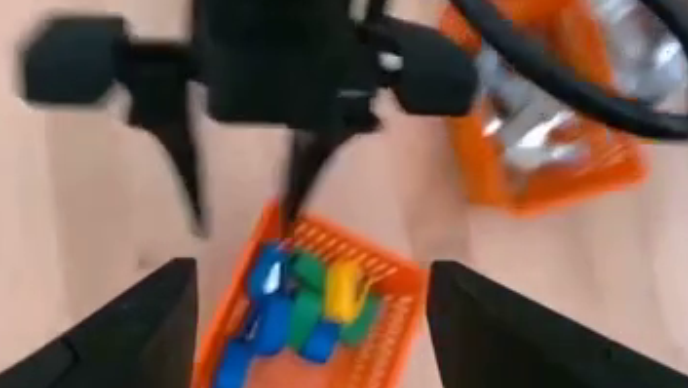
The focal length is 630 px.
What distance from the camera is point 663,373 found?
7.2cm

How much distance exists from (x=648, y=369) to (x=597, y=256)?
453 mm

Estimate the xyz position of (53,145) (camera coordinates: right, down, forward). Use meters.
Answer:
(-0.189, -0.032, 0.390)

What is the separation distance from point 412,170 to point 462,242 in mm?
63

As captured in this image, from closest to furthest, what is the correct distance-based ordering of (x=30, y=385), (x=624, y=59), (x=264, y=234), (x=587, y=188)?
1. (x=30, y=385)
2. (x=264, y=234)
3. (x=587, y=188)
4. (x=624, y=59)

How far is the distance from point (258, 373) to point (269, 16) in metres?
0.25

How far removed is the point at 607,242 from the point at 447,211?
0.13 m

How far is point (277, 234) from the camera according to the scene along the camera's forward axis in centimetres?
38.4

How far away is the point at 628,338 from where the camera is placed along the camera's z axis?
1.620 ft

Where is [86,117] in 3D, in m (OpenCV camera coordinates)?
(-0.170, -0.050, 0.400)

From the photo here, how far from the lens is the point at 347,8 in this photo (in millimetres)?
235

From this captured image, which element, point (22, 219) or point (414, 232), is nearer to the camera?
point (22, 219)

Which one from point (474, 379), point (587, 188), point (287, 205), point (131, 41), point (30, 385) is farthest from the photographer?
point (587, 188)

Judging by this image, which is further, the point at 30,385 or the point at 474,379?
the point at 474,379

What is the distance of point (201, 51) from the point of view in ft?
0.79

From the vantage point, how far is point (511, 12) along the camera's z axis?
0.47 m

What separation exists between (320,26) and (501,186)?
0.24m

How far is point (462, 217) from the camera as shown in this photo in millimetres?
470

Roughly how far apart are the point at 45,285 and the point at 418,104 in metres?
0.26

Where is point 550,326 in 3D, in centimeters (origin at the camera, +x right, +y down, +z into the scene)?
(2.5, 1.6, 8.2)

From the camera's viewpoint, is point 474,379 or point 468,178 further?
point 468,178

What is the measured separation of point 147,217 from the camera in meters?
0.40

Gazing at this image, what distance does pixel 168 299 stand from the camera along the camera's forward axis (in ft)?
0.28
